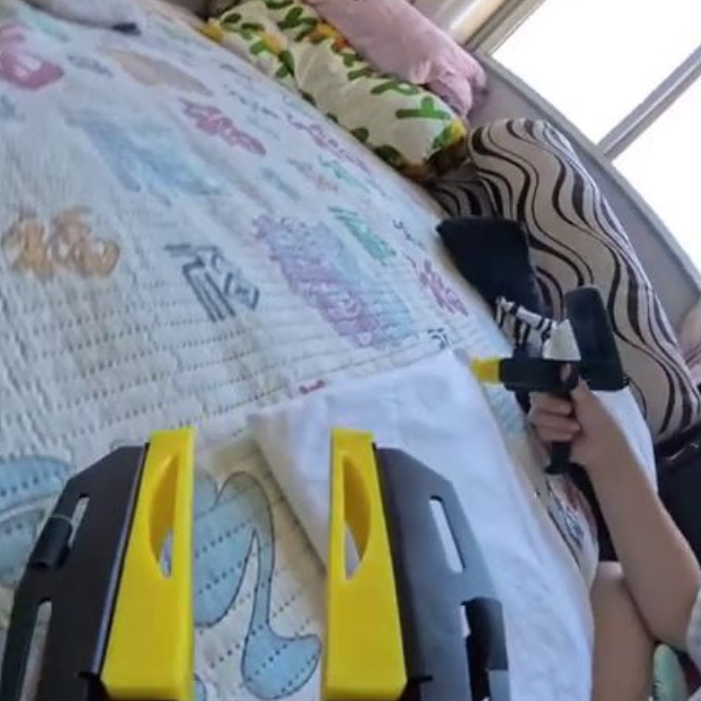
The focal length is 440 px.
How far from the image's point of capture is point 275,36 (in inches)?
52.59

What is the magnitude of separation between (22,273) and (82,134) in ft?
0.692

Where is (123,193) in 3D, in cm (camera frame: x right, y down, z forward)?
(-16.5, -12.5, 29.6)

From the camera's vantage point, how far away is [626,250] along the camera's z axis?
122.5 cm

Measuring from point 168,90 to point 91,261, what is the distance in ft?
1.569

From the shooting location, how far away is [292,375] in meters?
0.289

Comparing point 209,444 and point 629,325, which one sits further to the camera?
point 629,325

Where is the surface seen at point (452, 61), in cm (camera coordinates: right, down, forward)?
(41.9, -107.5, 148.0)

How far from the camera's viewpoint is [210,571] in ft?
0.560

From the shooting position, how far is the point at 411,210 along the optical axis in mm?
990

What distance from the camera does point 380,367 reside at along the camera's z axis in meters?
0.390

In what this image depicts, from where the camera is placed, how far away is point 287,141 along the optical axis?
0.722 meters

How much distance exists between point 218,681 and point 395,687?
0.131 m

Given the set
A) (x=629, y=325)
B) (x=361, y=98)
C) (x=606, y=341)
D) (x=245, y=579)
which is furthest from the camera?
(x=361, y=98)

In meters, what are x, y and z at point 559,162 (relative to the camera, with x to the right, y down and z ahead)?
(0.684, -0.610, 1.312)

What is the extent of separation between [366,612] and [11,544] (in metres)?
0.137

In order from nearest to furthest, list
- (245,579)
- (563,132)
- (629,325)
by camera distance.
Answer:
1. (245,579)
2. (629,325)
3. (563,132)

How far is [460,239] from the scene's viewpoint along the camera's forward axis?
0.912m

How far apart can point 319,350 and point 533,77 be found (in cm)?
221.8

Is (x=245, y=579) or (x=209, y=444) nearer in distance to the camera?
(x=245, y=579)

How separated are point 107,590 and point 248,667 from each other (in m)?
0.128

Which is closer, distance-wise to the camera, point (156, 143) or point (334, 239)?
point (156, 143)

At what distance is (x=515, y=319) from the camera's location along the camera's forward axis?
2.774 ft
